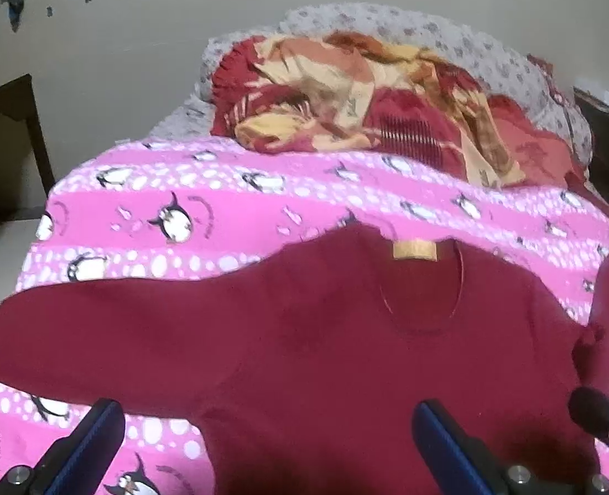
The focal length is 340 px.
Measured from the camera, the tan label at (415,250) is 0.331 m away.
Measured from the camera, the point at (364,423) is 0.232 m away.
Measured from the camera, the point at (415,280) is 0.326 m away.
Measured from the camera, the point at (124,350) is 0.255 m away.
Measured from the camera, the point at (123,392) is 0.230 m away.
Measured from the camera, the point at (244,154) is 0.474 m away.
